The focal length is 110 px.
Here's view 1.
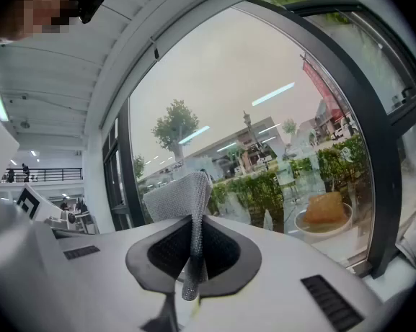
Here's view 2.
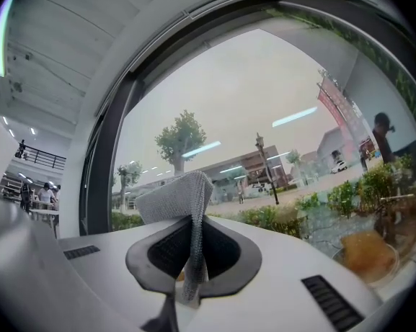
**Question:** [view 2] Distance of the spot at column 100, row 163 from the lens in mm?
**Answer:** 493 millimeters

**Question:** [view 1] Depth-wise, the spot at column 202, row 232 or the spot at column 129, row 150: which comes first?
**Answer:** The spot at column 202, row 232

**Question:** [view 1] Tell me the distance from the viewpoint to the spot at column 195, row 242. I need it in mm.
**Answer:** 96 millimeters

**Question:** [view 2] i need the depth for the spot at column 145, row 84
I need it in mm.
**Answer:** 913 millimeters

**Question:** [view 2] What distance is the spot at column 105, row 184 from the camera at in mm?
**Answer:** 496 millimeters

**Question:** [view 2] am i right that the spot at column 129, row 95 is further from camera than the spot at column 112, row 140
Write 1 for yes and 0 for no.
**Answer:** 1

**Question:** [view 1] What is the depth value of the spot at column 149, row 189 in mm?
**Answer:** 992 millimeters

